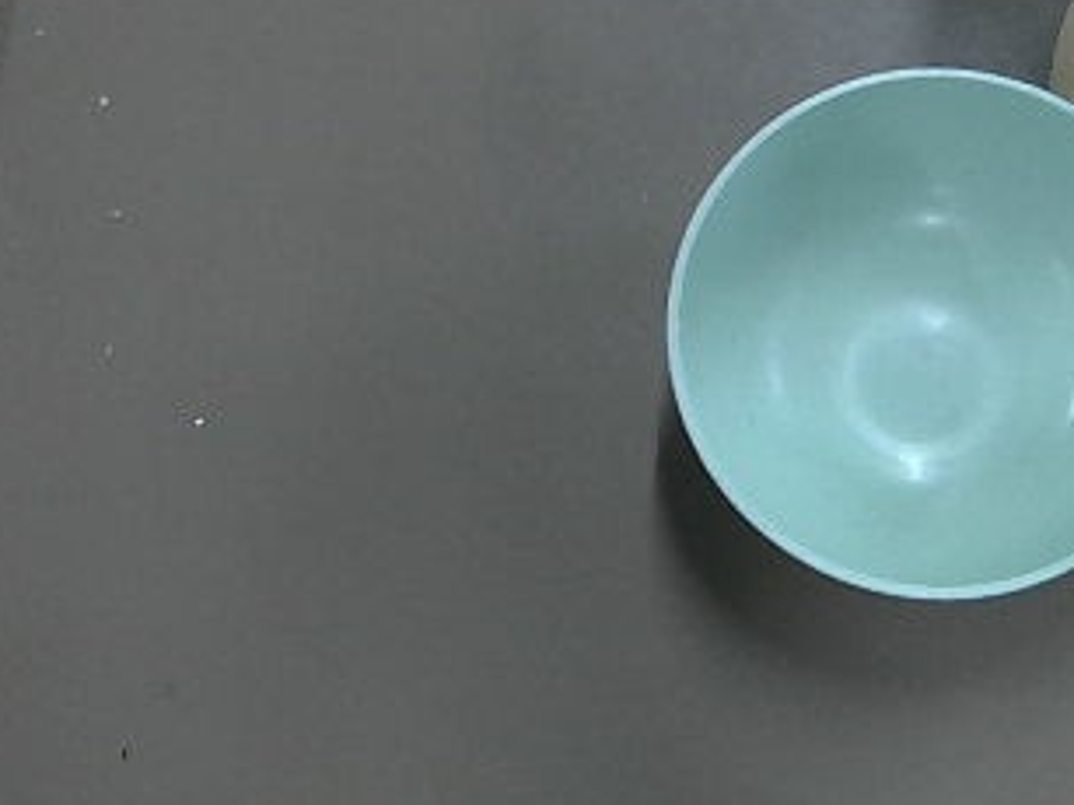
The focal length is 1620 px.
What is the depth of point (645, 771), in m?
0.438
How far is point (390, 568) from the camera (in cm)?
45.1
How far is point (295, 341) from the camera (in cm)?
46.5
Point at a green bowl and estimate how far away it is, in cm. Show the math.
Position in the image: (942, 292)
Opposite edges: (941, 71), (941, 596)
Span in pixels = 596 − 71 = 525 px
Actual span ≈ 13.3 cm
Depth = focal length × actual span ÷ span in pixels = 1620 × 13.3 ÷ 525 = 41.0 cm
